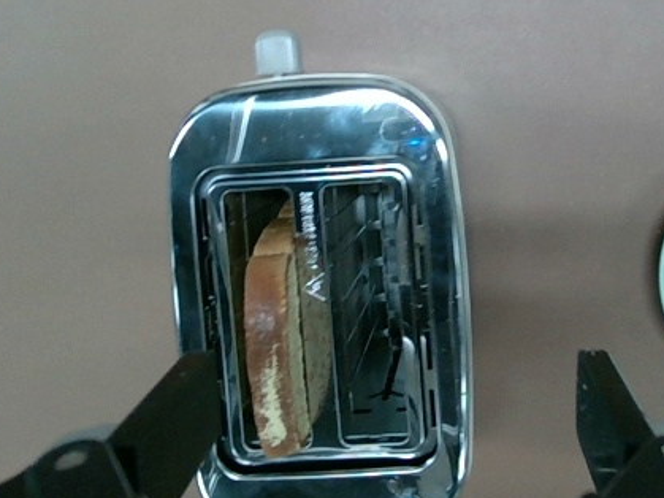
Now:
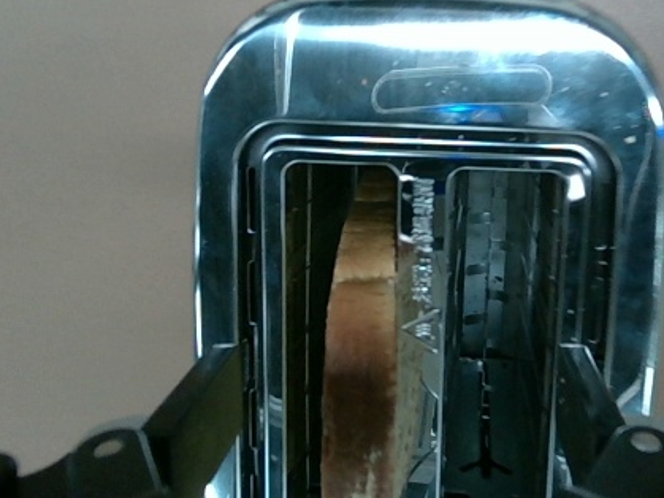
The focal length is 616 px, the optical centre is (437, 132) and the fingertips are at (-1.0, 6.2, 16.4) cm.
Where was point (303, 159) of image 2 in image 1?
[233, 189]
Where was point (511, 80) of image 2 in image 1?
[349, 129]
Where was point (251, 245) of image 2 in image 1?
[206, 247]
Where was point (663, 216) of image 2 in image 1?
[452, 201]
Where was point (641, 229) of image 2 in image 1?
[437, 210]
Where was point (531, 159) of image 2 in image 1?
[369, 176]
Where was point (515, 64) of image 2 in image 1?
[351, 119]
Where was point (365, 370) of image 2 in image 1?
[266, 298]
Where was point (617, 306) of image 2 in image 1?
[430, 260]
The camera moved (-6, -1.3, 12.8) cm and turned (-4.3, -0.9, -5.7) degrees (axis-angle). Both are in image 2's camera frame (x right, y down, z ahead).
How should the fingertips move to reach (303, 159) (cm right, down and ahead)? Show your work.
Match in image 1: (233, 189)
Lens distortion: small
Corrected for the turn = (233, 189) rotated by (4.3, 0.9, 5.7) degrees = (242, 123)
Parallax in x = 242 − 303 = -61 px
Pixels from centre = 242 − 437 = -195 px
Depth = (focal length × move right − pixels from centre × move ahead) / parallax = (616 × (-6) − (-195) × 12.8) / (-61) = (-3696 − (-2496)) / (-61) = -1200 / (-61) = 19.7 cm
Right of the camera = (x − centre x) × depth / focal length = (303 − 437) × 19.7 / 616 = -4.3 cm
Down from the camera = (y − centre y) × depth / focal length = (159 − 132) × 19.7 / 616 = 0.9 cm
Offset = (right, down, depth) − fingertips = (-4.3, 0.9, 19.7) − (-1.0, 6.2, 16.4) = (-3.3, -5.3, 3.3) cm
Between the fingers? no
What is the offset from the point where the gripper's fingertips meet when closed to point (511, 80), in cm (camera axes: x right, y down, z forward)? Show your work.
Match in image 1: (349, 129)
Lens distortion: small
Corrected for the turn = (349, 129) rotated by (4.3, 0.9, 5.7) degrees = (362, 75)
Parallax in x = 362 − 511 = -149 px
Pixels from centre = 362 − 437 = -75 px
Depth = (focal length × move right − pixels from centre × move ahead) / parallax = (616 × (-6) − (-75) × 12.8) / (-149) = (-3696 − (-960)) / (-149) = -2736 / (-149) = 18.4 cm
Right of the camera = (x − centre x) × depth / focal length = (511 − 437) × 18.4 / 616 = 2.2 cm
Down from the camera = (y − centre y) × depth / focal length = (80 − 132) × 18.4 / 616 = -1.6 cm
Offset = (right, down, depth) − fingertips = (2.2, -1.6, 18.4) − (-1.0, 6.2, 16.4) = (3.2, -7.8, 2.0) cm
Between the fingers? no
